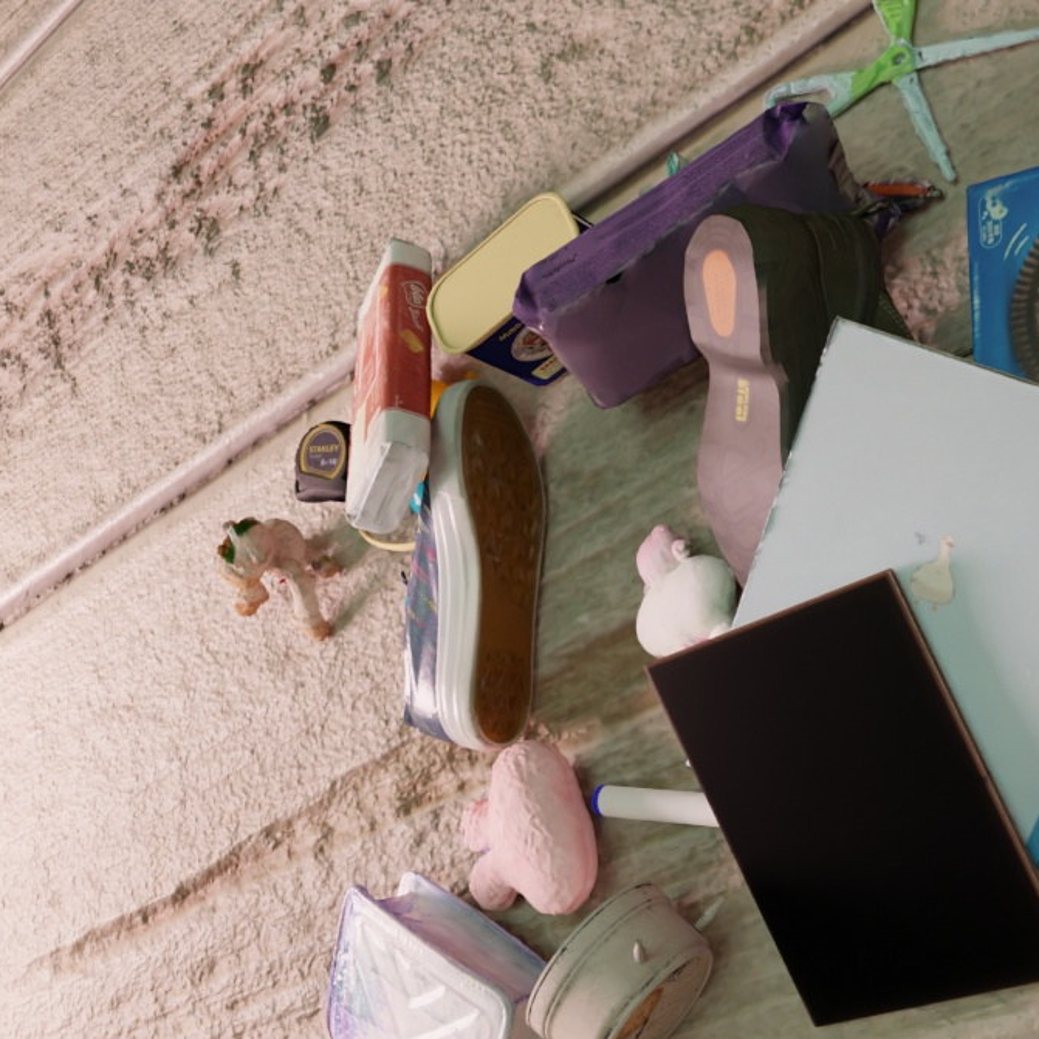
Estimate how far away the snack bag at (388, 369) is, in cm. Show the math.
Opposite edges: (401, 240), (382, 536)
Real span parallel to the image plane ≈ 19.6 cm
Span in the image = √((401 − 382)² + (536 − 240)²) = 297 px
Focal length ≈ 1420 px
Distance from the camera = focal length × real span ÷ span in the image = 1420 × 19.6 ÷ 297 = 93.7 cm
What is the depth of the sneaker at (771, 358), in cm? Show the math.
Opposite edges: (715, 213), (744, 582)
Real span parallel to the image plane ≈ 19.8 cm
Span in the image = √((744 − 715)² + (582 − 213)²) = 370 px
Distance from the camera = focal length × real span ÷ span in the image = 1420 × 19.8 ÷ 370 = 76.0 cm
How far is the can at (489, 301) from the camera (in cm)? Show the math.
Opposite edges: (539, 194), (538, 386)
Real span parallel to the image plane ≈ 12.2 cm
Span in the image = √((539 − 538)² + (386 − 194)²) = 192 px
Distance from the camera = focal length × real span ÷ span in the image = 1420 × 12.2 ÷ 192 = 90.2 cm
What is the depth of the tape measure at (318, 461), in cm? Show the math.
Opposite edges: (324, 421), (320, 503)
Real span parallel to the image plane ≈ 5.9 cm
Span in the image = √((324 − 320)² + (503 − 421)²) = 82 px
Distance from the camera = focal length × real span ÷ span in the image = 1420 × 5.9 ÷ 82 = 102.2 cm
